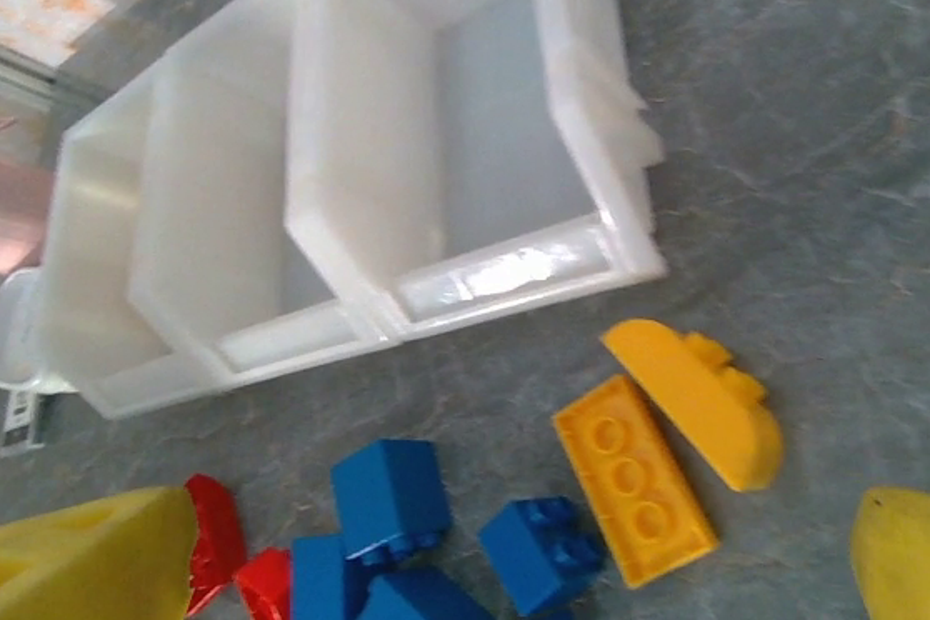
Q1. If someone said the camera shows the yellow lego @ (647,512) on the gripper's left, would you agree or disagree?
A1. disagree

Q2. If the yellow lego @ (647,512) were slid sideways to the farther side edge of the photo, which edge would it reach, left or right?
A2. left

